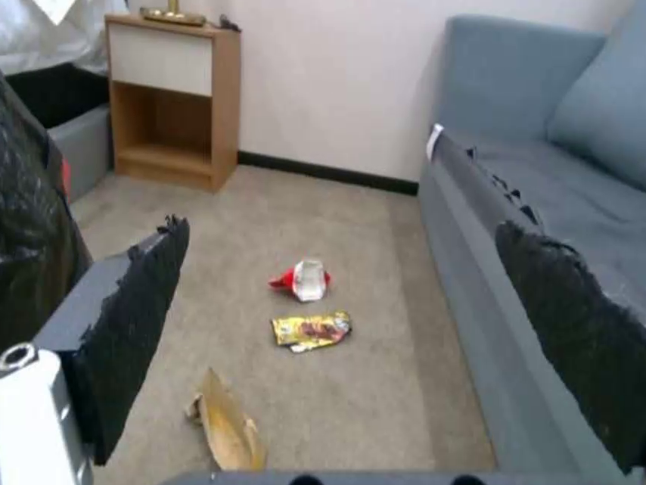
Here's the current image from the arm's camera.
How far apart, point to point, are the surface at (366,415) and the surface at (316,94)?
1.13m
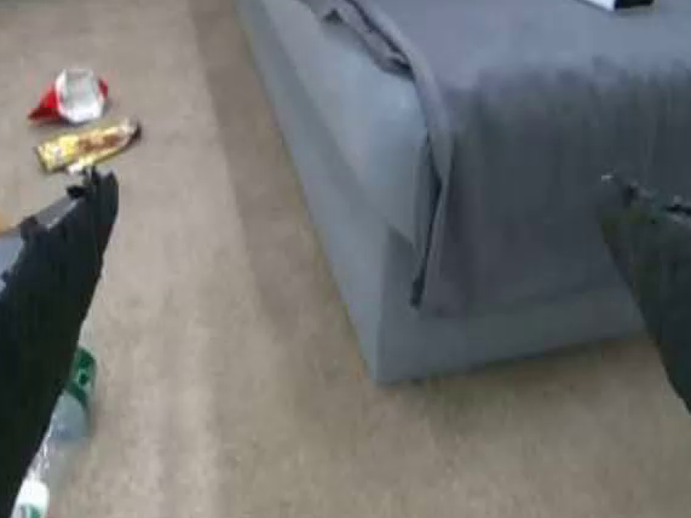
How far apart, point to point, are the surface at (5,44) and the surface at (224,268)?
0.97m
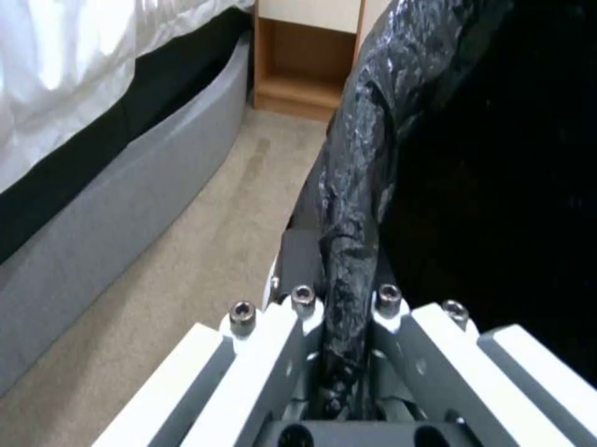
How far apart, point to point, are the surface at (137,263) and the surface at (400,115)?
0.70m
